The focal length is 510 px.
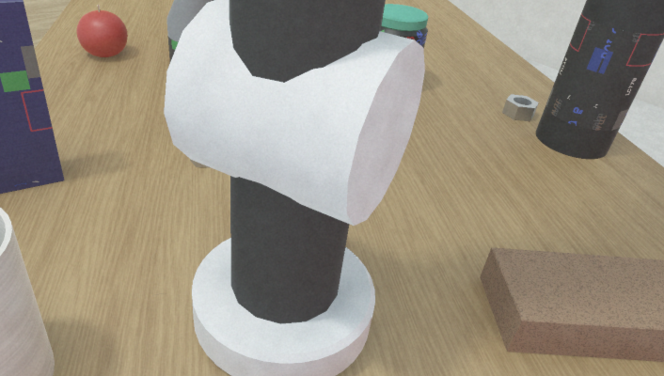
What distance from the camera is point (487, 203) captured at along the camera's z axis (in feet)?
1.770

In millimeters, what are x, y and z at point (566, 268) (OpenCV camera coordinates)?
(185, 63, 414)

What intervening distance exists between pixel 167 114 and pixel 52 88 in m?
0.473

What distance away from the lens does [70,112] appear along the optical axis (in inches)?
23.57

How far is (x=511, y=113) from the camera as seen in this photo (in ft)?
2.336

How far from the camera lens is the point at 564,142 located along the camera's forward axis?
25.13 inches

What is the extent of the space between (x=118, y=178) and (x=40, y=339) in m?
0.228

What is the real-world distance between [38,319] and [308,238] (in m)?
0.170

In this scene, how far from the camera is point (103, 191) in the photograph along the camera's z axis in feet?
1.586

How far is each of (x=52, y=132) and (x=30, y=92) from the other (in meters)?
0.042

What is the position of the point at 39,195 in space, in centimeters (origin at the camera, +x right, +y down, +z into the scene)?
(-27.4, 0.8, 46.7)

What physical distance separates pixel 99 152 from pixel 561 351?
47.0 centimetres

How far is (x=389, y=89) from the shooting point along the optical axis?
9.56 inches

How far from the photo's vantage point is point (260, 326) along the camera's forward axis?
332mm

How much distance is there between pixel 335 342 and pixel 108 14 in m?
0.606

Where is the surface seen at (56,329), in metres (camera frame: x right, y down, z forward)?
(-0.193, 0.100, 0.351)

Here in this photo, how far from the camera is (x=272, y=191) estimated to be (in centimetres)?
27.7

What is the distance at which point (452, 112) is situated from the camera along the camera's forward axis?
0.711 metres
